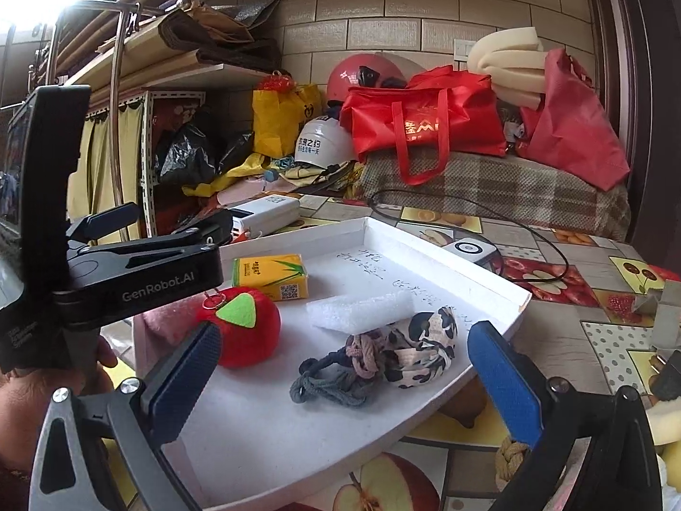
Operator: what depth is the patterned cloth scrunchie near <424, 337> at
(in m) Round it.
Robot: Estimated at 0.19 m.
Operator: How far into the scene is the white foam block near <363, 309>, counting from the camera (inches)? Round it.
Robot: I'd say 7 in.
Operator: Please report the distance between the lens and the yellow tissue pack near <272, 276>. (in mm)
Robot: Somewhere near 272 mm.
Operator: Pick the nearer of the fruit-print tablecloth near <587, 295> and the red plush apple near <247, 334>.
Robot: The red plush apple is the nearer one.
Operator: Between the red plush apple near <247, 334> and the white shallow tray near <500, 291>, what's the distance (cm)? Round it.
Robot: Roughly 23 cm in a straight line.
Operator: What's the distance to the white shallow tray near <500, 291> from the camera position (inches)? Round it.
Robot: Looks like 10 in.
